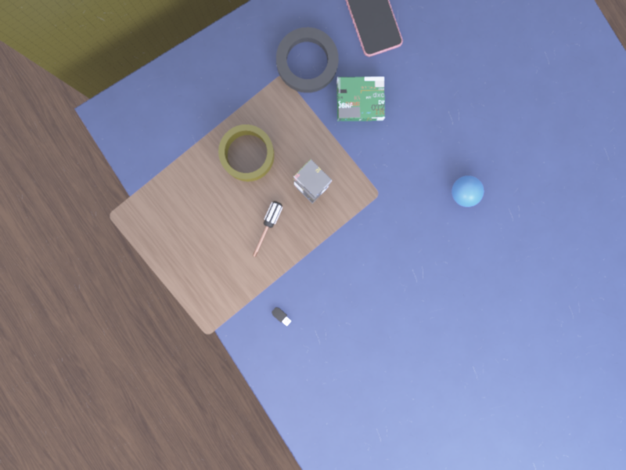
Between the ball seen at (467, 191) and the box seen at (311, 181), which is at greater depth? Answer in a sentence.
Between the box seen at (311, 181) and the ball seen at (467, 191), the one that lies farther from the camera is the ball.
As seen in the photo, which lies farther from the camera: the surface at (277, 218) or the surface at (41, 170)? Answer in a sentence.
Ranking the surface at (277, 218) and the surface at (41, 170) by depth, the farther comes out as the surface at (41, 170).
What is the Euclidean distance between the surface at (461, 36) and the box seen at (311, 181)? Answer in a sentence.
The real-world distance between the surface at (461, 36) and the box seen at (311, 181) is approximately 0.451 m.
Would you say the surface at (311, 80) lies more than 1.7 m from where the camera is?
No.
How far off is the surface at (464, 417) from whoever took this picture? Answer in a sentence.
From the viewpoint of this photo, the surface at (464, 417) is 1.133 m away.
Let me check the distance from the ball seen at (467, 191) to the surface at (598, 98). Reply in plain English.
Straight-line distance, the ball seen at (467, 191) to the surface at (598, 98): 0.325 m.
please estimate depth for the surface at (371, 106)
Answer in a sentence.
Measured from the camera, the surface at (371, 106) is 1.099 m away.
